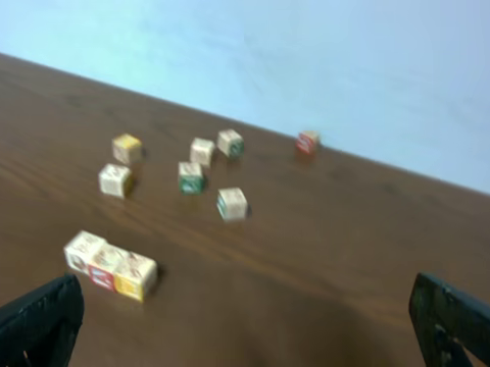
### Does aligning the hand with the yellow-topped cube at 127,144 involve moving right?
no

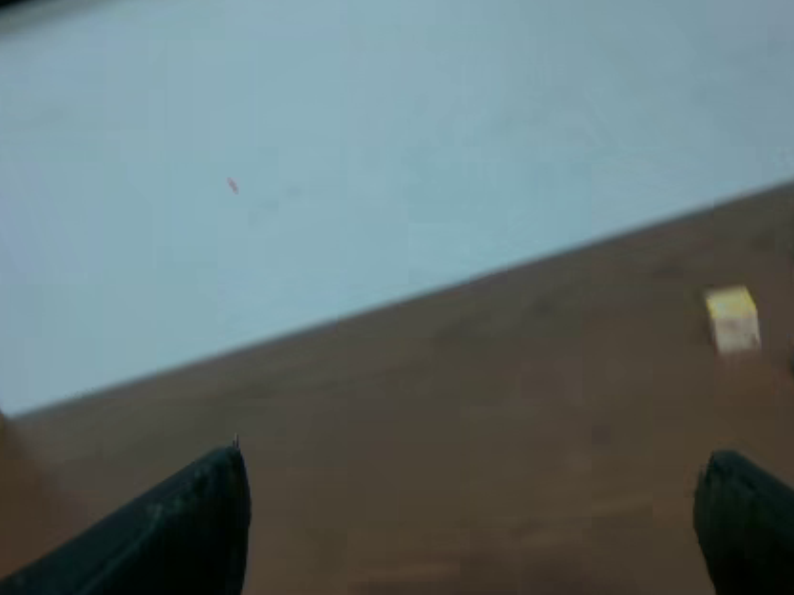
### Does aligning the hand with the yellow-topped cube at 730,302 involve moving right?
yes

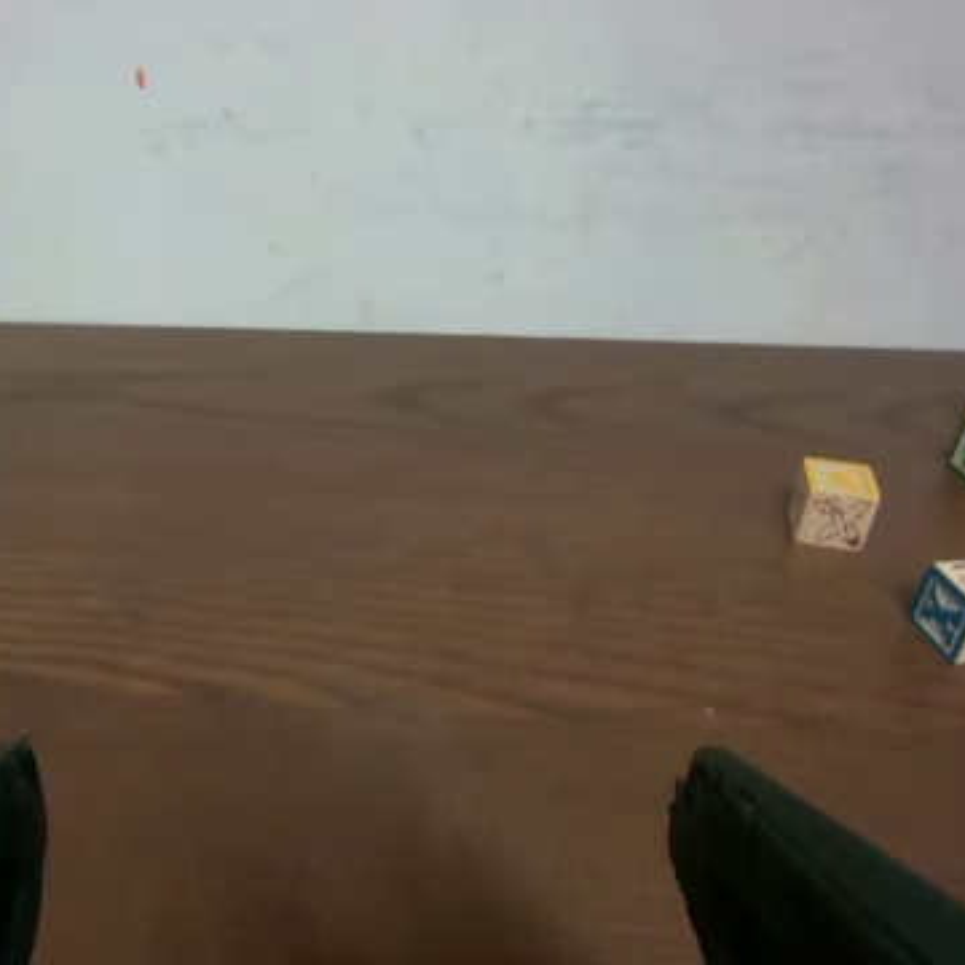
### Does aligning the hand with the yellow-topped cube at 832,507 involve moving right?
yes

